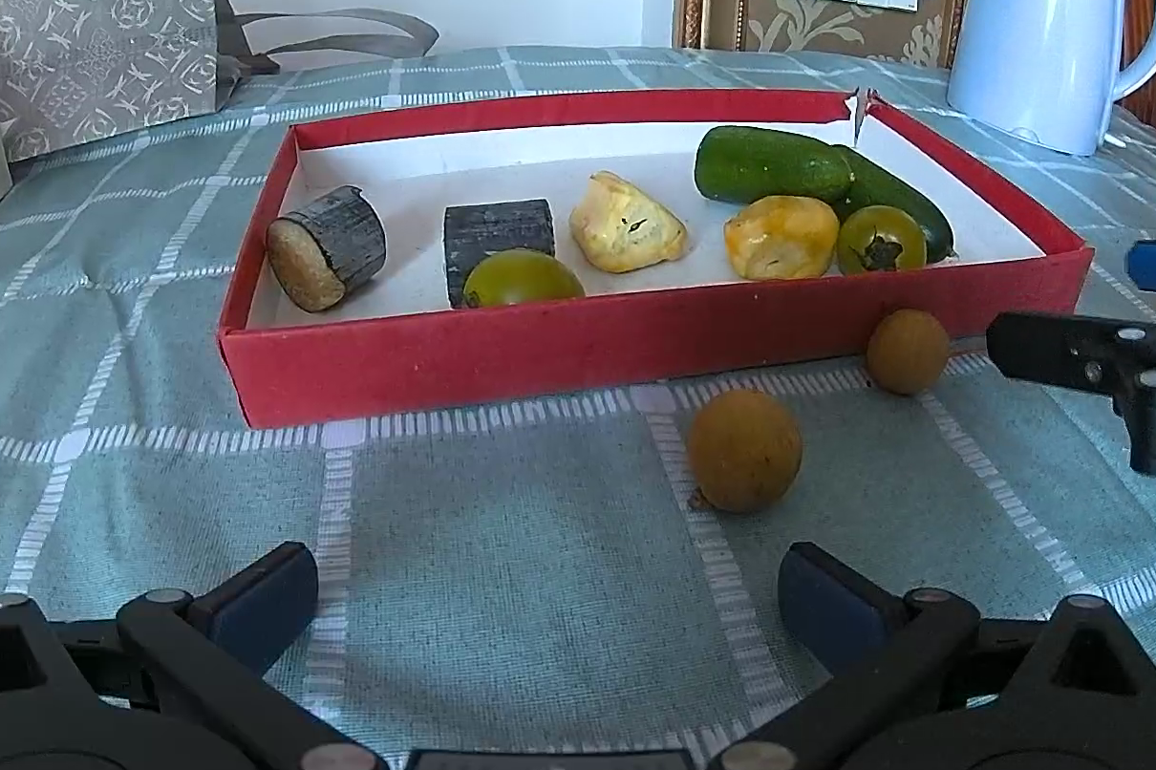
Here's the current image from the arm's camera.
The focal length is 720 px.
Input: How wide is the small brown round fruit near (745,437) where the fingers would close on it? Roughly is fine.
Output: 27 mm
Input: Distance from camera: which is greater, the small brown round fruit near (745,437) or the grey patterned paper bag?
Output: the grey patterned paper bag
